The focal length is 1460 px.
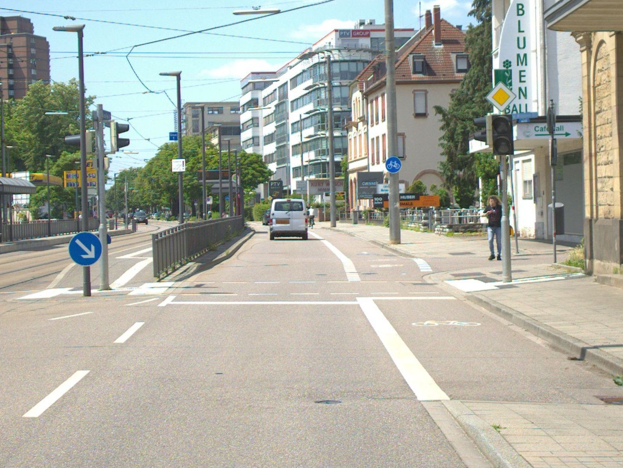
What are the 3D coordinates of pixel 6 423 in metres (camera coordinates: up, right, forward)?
(-1.34, -2.18, 10.42)

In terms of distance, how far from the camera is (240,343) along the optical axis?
1702 cm

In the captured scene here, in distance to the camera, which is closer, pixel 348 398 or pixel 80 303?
pixel 348 398

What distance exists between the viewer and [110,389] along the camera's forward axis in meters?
12.4

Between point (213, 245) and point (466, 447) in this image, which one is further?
point (213, 245)

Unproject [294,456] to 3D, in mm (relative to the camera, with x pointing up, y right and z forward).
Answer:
(-1369, -103, 9072)

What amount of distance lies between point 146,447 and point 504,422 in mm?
2728

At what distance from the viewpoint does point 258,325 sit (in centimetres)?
1971

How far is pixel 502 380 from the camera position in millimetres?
13582

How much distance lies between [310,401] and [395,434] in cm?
196

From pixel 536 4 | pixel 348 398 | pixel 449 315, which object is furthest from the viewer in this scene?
pixel 536 4

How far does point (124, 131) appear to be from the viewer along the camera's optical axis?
2697cm

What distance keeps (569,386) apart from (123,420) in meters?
4.52

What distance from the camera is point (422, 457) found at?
913 cm

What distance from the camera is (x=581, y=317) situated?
762 inches

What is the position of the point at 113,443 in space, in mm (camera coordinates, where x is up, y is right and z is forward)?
(-1362, -1300, 9589)

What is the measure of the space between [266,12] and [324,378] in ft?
133

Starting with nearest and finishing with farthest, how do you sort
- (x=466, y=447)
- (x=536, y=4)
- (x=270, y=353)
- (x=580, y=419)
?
(x=466, y=447) → (x=580, y=419) → (x=270, y=353) → (x=536, y=4)

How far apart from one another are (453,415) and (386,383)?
2.07m

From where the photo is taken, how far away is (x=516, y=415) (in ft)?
36.2

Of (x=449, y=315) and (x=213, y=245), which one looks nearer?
(x=449, y=315)

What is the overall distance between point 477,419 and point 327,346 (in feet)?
20.6

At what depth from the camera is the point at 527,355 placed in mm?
15882
